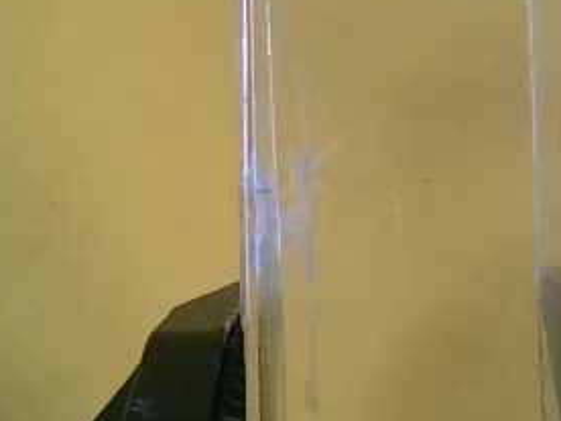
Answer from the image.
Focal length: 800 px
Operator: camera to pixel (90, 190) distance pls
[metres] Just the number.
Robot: 0.139
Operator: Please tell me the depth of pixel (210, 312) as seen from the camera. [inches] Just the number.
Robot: 3.3
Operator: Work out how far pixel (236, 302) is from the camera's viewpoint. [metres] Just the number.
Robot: 0.085
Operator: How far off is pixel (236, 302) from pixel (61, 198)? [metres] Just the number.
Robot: 0.065
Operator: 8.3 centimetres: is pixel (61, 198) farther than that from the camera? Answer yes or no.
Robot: Yes
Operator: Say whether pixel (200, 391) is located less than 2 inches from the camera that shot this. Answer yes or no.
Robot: No
